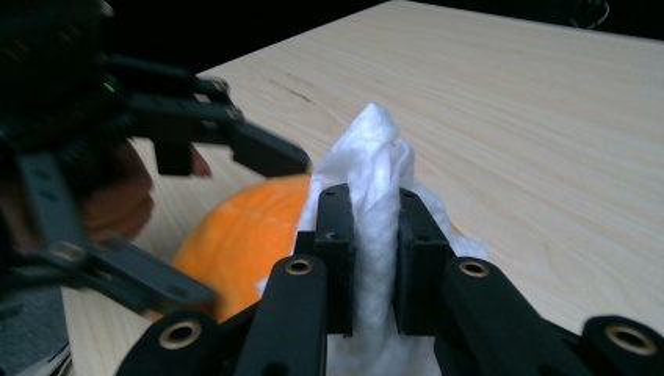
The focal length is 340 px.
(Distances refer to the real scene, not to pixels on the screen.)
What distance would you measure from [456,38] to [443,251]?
18.48 inches

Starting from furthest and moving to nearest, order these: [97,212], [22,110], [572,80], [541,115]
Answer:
[572,80] → [541,115] → [97,212] → [22,110]

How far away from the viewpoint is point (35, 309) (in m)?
1.008

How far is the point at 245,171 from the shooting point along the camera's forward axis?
30.0 cm

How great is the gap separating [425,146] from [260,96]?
21.2cm

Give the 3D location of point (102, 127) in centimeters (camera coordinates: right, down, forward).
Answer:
(-9.8, -2.6, 14.4)

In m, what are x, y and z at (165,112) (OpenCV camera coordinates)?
(-0.075, -0.034, 0.152)

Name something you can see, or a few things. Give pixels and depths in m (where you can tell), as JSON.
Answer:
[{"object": "plush", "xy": [237, 235], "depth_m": 0.110}, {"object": "bunched white tissue", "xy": [376, 157]}]

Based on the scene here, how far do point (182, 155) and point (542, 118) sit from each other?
0.972ft

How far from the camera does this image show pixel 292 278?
64 mm

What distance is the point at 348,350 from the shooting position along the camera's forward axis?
0.082 metres

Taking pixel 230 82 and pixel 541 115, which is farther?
pixel 230 82

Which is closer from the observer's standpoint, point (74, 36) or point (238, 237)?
point (238, 237)

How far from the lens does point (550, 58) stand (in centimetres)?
38.3

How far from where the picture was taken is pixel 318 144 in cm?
31.4

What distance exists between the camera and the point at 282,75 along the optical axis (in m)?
0.439

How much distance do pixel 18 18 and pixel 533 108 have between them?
35.4cm

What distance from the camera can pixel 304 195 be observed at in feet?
0.396
